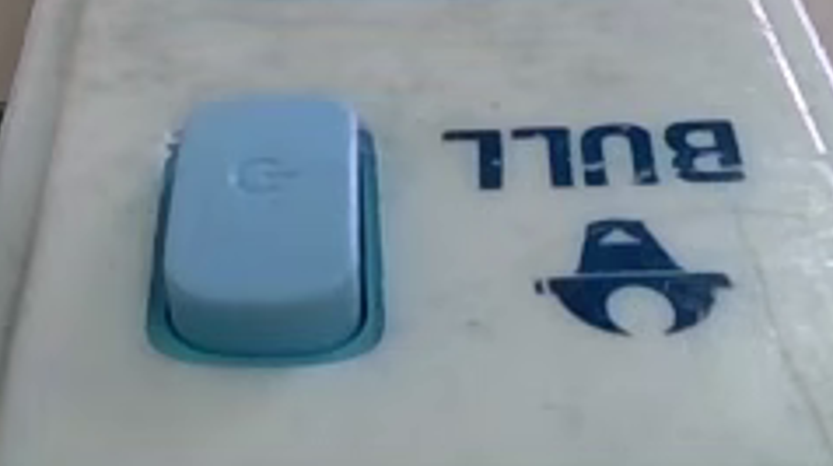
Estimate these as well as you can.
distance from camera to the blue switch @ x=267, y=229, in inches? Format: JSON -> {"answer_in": 2.9}
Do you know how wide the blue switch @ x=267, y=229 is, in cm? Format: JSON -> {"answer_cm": 1.1}
